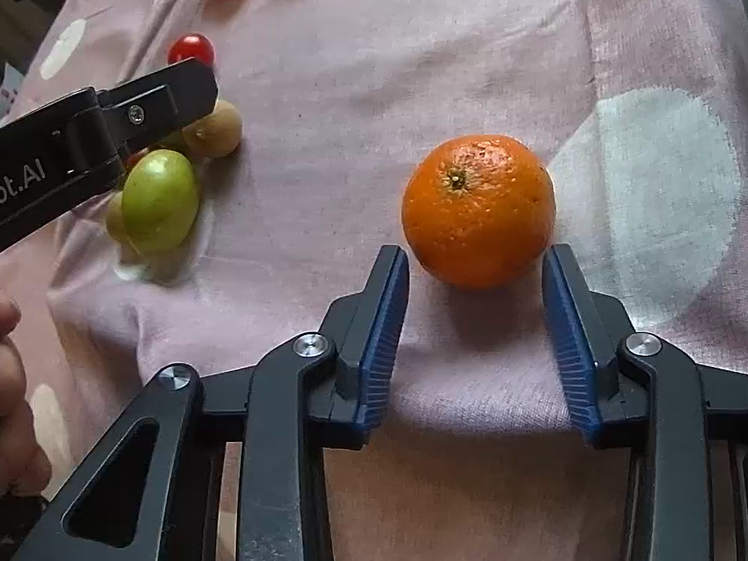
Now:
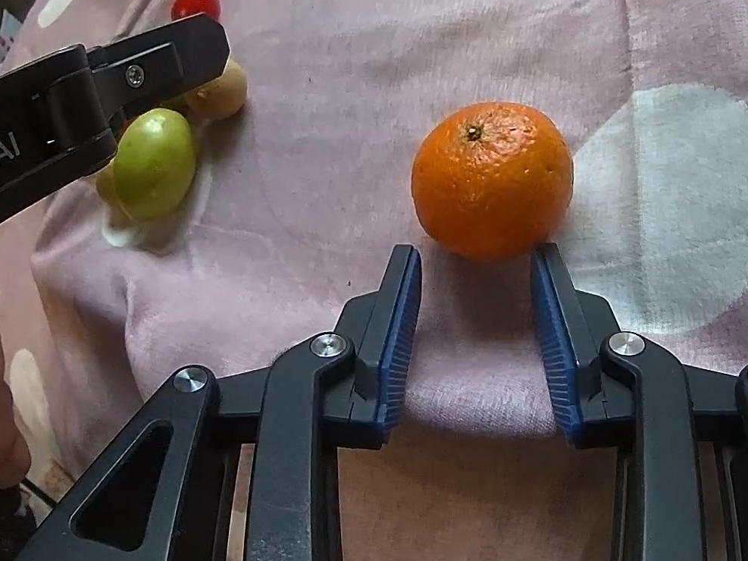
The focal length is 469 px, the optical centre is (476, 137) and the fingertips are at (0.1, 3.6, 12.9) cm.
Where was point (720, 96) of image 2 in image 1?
[678, 96]
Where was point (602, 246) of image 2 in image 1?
[577, 249]
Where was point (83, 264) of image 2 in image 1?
[96, 298]
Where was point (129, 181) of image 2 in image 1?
[136, 218]
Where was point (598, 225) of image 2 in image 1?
[573, 231]
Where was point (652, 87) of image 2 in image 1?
[615, 95]
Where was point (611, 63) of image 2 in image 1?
[577, 76]
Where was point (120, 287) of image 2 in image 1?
[132, 315]
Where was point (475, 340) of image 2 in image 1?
[461, 346]
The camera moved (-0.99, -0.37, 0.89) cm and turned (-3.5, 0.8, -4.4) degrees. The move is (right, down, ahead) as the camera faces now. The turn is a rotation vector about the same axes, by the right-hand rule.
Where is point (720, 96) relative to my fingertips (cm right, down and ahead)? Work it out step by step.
Match in image 1: (678, 96)
Lens distortion: too large to triangulate
Estimated depth ≈ 11.6 cm
Right of the camera ≈ 6.7 cm
Down from the camera ≈ -1.1 cm
From the fingertips = (right, down, depth) − fingertips = (6.7, -1.1, 11.6) − (0.1, 3.6, 12.9) = (6.6, -4.7, -1.3) cm
Is that point where the fingertips would close? no
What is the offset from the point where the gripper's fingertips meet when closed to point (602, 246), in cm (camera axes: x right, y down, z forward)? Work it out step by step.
Match in image 1: (577, 249)
Lens distortion: small
With the camera's turn undone = (577, 249) rotated by (3.5, -0.8, 4.4) degrees = (561, 226)
Parallax in x = 561 − 602 = -41 px
Pixels from centre = 561 − 476 = 85 px
Depth = (focal length × move right − pixels from centre × move ahead) ÷ parallax = (469 × (-0.99) − 85 × 0.89) ÷ (-41) = (-464.31 − 75.65) ÷ (-41) = -539.96 ÷ (-41) = 13.2 cm
Right of the camera ≈ 3.7 cm
Down from the camera ≈ 3.2 cm
From the fingertips = (right, down, depth) − fingertips = (3.7, 3.2, 13.2) − (0.1, 3.6, 12.9) = (3.6, -0.4, 0.3) cm
Is that point where the fingertips would close? maybe
